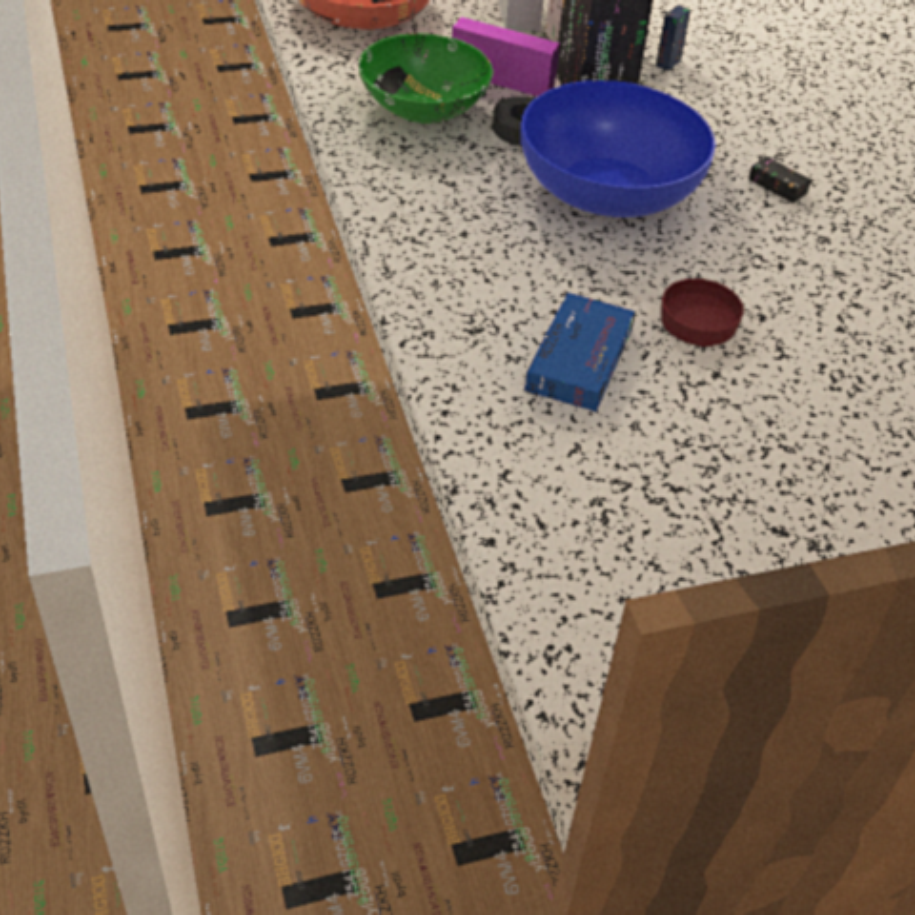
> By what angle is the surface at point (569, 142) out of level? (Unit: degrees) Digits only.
37
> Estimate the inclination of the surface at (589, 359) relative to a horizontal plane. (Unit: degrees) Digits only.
0
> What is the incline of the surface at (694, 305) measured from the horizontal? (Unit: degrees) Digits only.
0
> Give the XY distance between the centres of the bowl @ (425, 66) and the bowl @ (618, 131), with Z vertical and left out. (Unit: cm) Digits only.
21.9
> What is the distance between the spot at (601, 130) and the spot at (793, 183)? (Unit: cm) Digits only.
19.6
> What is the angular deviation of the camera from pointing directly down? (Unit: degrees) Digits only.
44
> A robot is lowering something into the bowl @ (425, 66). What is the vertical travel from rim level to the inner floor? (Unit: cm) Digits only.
4.5
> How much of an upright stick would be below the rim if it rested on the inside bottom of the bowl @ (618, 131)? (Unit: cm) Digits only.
6.0
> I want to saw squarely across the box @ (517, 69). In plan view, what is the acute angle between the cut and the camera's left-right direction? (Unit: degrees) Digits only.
70
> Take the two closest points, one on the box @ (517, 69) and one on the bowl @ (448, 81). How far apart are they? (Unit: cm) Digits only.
1.6
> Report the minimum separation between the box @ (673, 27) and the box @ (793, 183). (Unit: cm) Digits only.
19.7
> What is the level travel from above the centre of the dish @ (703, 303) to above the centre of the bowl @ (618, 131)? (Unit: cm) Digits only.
20.2
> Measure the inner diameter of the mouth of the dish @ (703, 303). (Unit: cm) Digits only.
6.8
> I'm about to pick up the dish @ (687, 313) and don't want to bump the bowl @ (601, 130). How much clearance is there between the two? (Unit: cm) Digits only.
8.2
